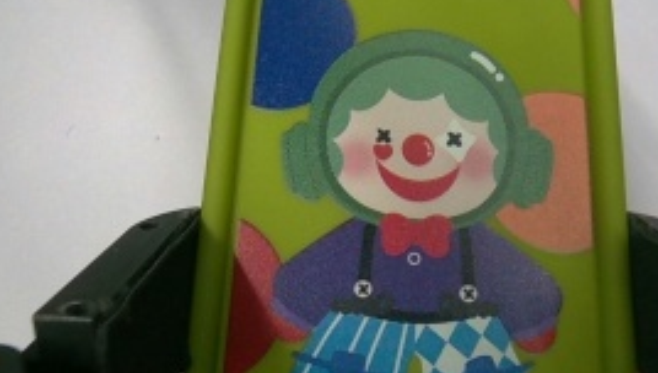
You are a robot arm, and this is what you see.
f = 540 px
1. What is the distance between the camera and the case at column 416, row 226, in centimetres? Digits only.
8.3
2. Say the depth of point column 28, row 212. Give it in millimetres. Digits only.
192
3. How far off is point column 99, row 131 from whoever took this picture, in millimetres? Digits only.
202
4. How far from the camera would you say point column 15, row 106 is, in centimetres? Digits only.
20.7
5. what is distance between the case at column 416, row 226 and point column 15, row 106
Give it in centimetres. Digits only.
18.5
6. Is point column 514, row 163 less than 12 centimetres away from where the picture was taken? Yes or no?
Yes
